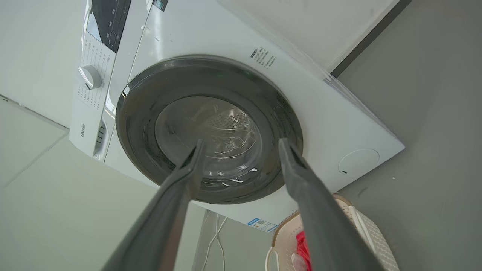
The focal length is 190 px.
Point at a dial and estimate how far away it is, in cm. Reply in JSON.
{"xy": [90, 76], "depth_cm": 42.7}
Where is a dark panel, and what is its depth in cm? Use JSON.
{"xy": [109, 20], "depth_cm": 36.8}
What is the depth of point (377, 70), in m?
0.761
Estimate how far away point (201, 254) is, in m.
1.290
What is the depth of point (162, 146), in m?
0.560
